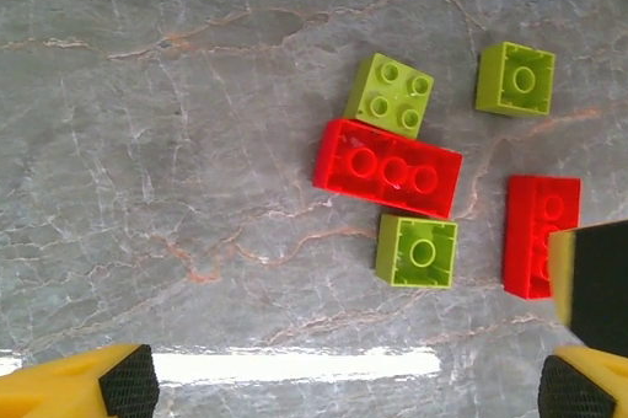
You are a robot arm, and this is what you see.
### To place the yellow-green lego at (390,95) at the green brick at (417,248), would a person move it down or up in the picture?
Down

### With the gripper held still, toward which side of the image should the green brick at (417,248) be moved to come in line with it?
Left

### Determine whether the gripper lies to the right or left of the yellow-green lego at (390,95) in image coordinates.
Left

